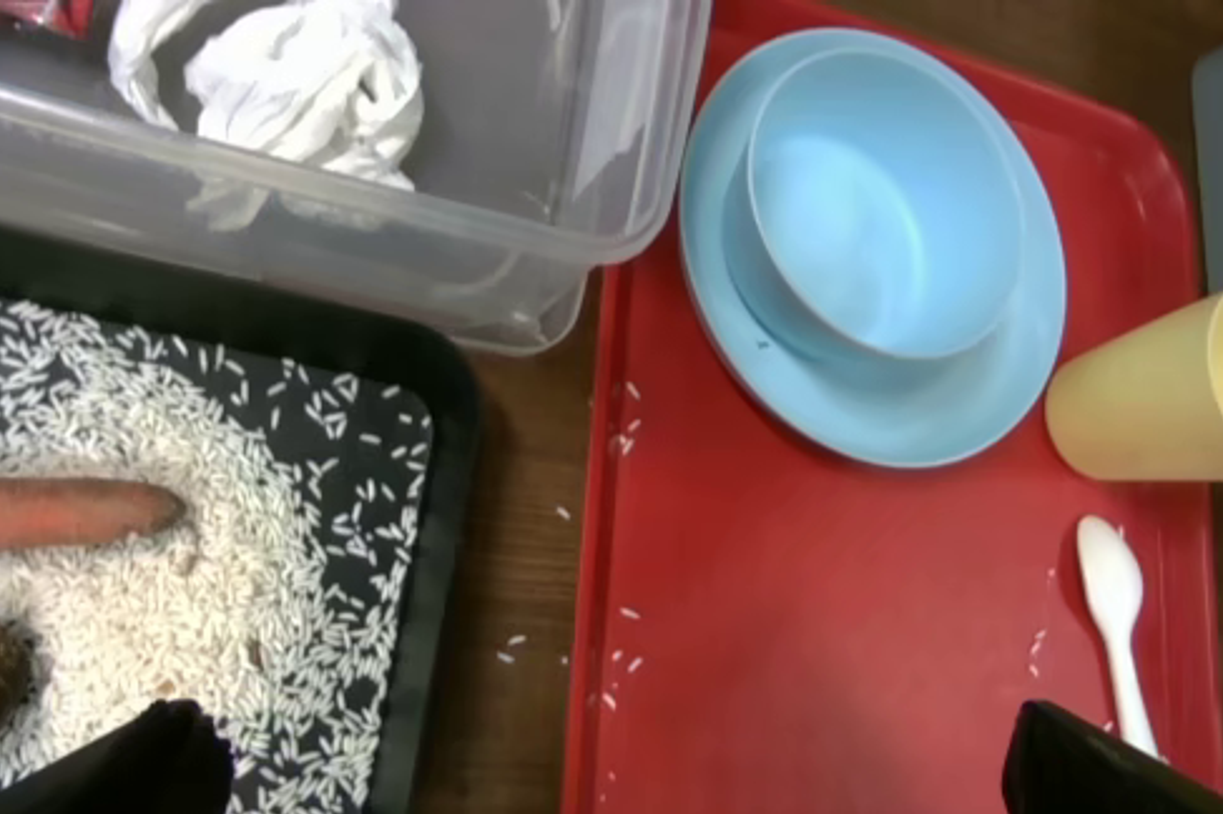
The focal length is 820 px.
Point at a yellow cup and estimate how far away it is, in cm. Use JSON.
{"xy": [1209, 400], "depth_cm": 28.7}
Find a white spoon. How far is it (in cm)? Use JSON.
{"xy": [1113, 586], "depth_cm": 35.5}
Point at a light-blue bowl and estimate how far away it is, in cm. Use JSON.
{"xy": [875, 209], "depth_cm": 35.0}
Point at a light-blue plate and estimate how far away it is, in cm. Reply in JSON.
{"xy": [920, 413], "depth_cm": 33.9}
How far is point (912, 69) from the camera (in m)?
0.307
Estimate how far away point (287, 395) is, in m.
0.264
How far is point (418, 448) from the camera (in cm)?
27.6
